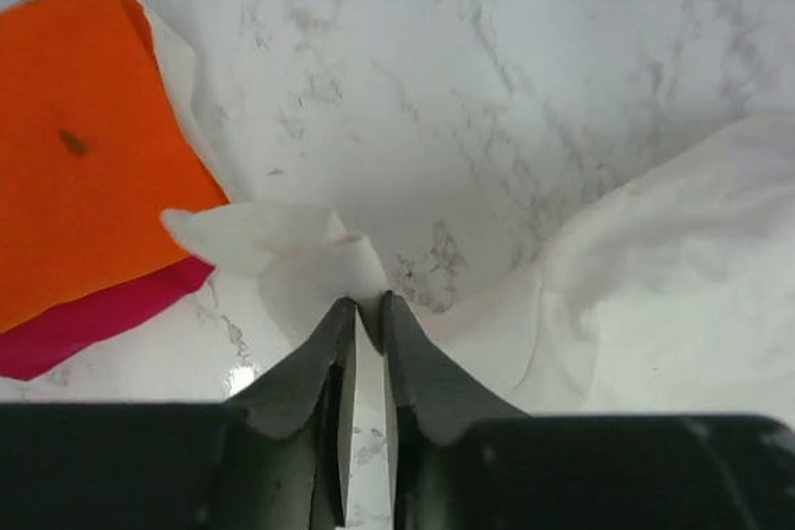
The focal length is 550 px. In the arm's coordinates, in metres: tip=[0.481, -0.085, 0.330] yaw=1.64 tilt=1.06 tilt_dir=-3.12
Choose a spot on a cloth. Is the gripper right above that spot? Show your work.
Cloth: at (53, 161)
Where the gripper would land: (367, 304)
Offset right in the image ≈ -0.188 m
Offset up in the image ≈ 0.102 m
Image right, in the arm's axes = (cos(yaw), sin(yaw)) = (cos(1.64), sin(1.64)) = (-0.069, 0.998)
Image up, in the arm's axes = (-sin(yaw), cos(yaw)) = (-0.998, -0.069)
Move = offset right · image right + offset up · image up = -0.188 · (-0.069, 0.998) + 0.102 · (-0.998, -0.069) = (-0.089, -0.195) m
New position = tip + move = (0.481, -0.085) + (-0.089, -0.195) = (0.392, -0.280) m
Length of the move = √((-0.089)² + (-0.195)²) = 0.214 m
Lined up (within 0.02 m)? 0.214 ≥ 0.02, so no
